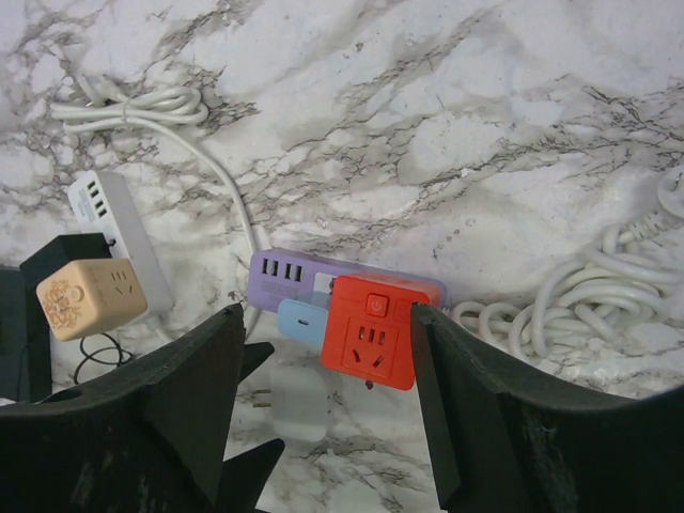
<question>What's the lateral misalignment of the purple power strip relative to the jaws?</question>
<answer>Probably 4.5 cm to the left.</answer>
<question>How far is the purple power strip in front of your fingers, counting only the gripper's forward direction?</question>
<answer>About 13.1 cm.</answer>
